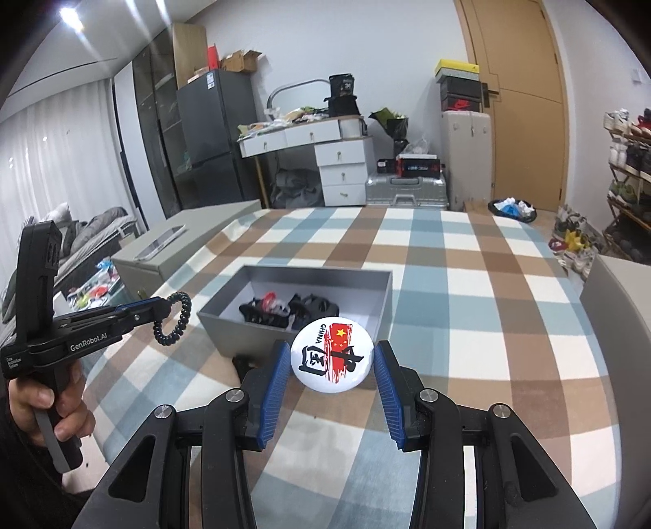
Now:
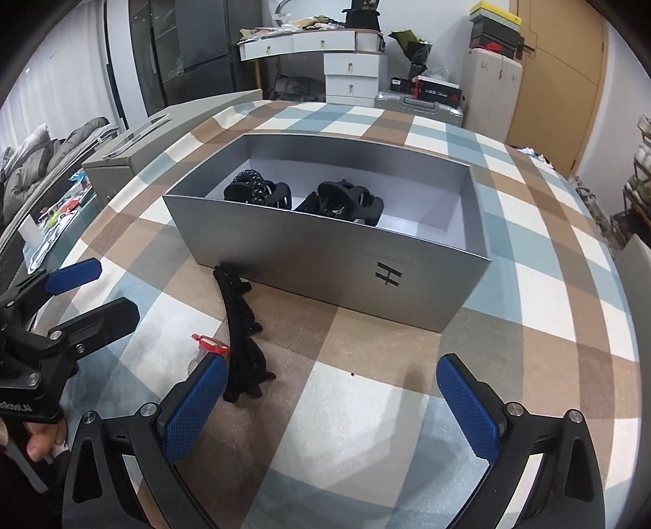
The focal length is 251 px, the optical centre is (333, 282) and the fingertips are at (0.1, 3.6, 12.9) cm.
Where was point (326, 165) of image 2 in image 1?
[301, 285]
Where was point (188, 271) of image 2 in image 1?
[215, 360]
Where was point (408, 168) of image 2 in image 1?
[354, 281]
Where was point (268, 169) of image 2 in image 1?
[263, 288]
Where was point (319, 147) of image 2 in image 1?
[294, 274]
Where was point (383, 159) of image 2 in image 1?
[336, 278]
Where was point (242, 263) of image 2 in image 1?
[249, 355]
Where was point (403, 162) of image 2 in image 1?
[349, 278]
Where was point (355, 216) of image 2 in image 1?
[315, 318]
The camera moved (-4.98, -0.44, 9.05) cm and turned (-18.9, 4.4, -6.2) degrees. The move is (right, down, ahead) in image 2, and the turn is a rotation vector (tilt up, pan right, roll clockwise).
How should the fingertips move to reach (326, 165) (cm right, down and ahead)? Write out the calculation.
Same point in image 1: (301, 285)
Lens distortion: small
Corrected for the turn = (301, 285) rotated by (18.9, -4.4, 6.2) degrees = (283, 194)
Shift in x = 283 - 326 = -43 px
Pixels from centre = 283 - 333 = -50 px
Depth = (focal length * move right - pixels from centre * move ahead) / shift = (251 * (-4.98) - (-50) * 9.05) / (-43) = (-1249.98 - (-452.5)) / (-43) = -797.48 / (-43) = 18.5 cm
Right of the camera: about -0.6 cm
Down from the camera: about -9.4 cm
From the fingertips = (right, down, depth) - fingertips = (-0.6, -9.4, 18.5) - (0.1, 3.6, 12.9) = (-0.7, -13.0, 5.6) cm
Between the fingers? no
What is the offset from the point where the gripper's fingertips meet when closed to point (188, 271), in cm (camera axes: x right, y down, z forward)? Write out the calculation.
Same point in image 1: (215, 360)
Lens distortion: too large to triangulate
Estimated depth: about 17.0 cm
Right of the camera: about -11.1 cm
Down from the camera: about -0.8 cm
From the fingertips = (right, down, depth) - fingertips = (-11.1, -0.8, 17.0) - (0.1, 3.6, 12.9) = (-11.2, -4.4, 4.1) cm
Between the fingers? no
